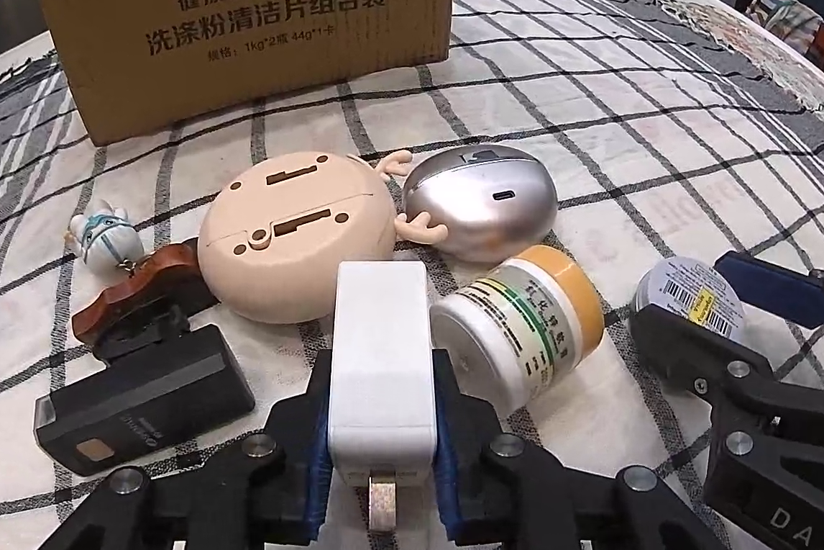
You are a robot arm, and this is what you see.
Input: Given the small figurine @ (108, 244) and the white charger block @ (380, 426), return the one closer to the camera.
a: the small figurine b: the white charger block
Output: b
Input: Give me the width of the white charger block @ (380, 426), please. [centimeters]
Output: 2.2 cm
